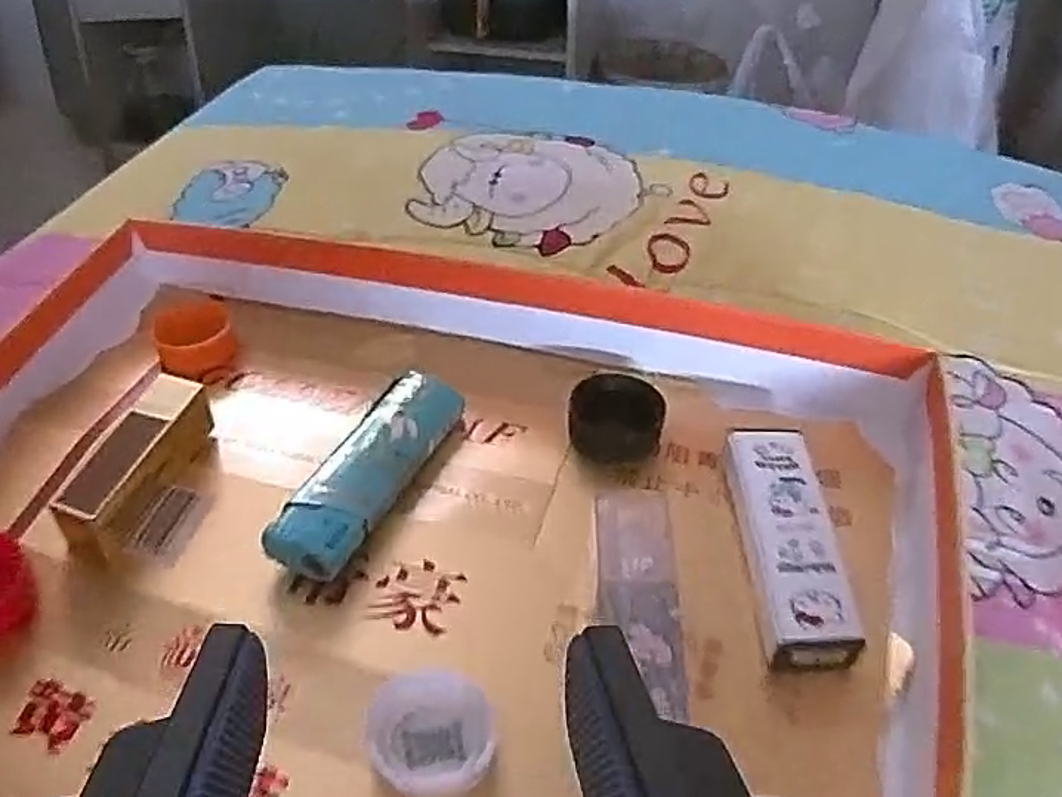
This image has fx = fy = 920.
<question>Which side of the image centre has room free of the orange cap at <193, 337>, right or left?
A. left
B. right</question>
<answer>B</answer>
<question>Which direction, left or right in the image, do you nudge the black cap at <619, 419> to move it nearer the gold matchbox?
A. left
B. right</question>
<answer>A</answer>
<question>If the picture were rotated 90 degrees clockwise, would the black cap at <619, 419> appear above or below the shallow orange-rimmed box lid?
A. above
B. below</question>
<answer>A</answer>
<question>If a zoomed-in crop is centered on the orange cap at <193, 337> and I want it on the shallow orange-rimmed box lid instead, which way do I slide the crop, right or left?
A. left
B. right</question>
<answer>B</answer>
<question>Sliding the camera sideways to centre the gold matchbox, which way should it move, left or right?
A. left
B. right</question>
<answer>A</answer>
